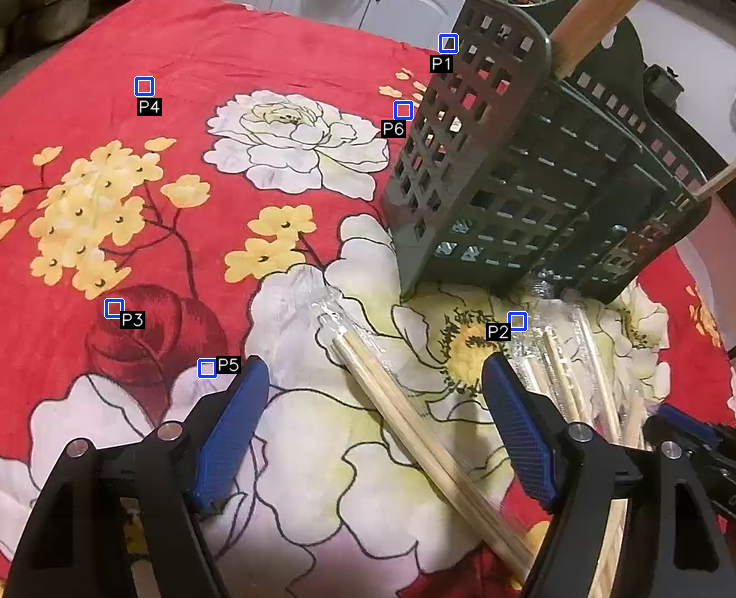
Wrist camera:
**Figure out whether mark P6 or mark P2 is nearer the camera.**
mark P2

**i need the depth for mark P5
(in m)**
about 0.105 m

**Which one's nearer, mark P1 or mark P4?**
mark P1

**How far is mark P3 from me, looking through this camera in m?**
about 0.104 m

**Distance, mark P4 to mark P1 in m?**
about 0.200 m

